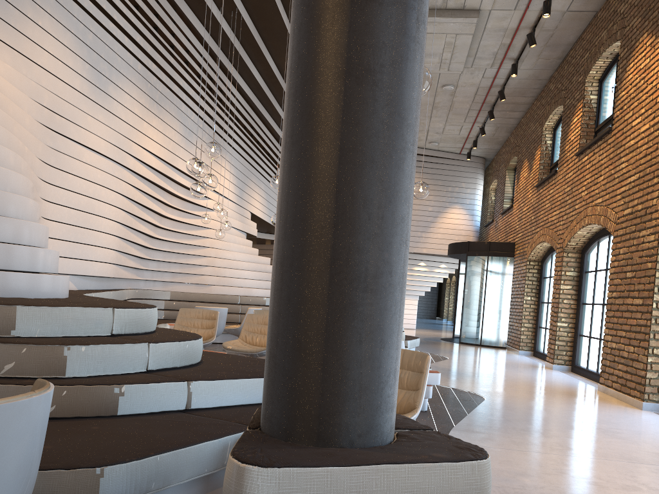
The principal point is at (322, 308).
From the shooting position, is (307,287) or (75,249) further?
(75,249)

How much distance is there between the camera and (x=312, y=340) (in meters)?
1.42

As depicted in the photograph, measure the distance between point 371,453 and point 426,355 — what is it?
2.24 meters

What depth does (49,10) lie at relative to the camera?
5.52m

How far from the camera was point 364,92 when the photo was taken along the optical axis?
1.39 meters

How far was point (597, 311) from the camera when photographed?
31.1 ft

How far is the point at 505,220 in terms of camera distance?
1632cm

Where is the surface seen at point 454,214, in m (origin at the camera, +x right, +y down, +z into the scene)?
(4.47, -3.20, 19.34)

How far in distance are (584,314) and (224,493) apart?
33.2ft

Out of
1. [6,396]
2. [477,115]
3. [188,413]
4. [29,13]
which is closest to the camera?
[6,396]

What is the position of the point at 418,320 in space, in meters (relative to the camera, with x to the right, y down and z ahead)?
(5.32, 0.65, 31.52)

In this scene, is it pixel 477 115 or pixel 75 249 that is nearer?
pixel 75 249

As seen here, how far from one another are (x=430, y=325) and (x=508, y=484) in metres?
22.1

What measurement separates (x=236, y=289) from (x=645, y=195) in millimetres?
7310

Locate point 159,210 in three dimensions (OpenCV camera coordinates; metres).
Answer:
(-2.60, -1.56, 9.05)

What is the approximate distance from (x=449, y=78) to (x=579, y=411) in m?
9.11

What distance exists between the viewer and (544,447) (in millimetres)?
4513

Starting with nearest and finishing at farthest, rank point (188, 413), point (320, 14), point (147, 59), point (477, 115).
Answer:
1. point (320, 14)
2. point (188, 413)
3. point (147, 59)
4. point (477, 115)

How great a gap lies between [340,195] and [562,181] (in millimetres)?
10683

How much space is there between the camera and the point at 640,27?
7702mm

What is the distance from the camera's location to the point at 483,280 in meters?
15.0

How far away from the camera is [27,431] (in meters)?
1.54

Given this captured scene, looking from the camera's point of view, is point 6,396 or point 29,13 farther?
point 29,13
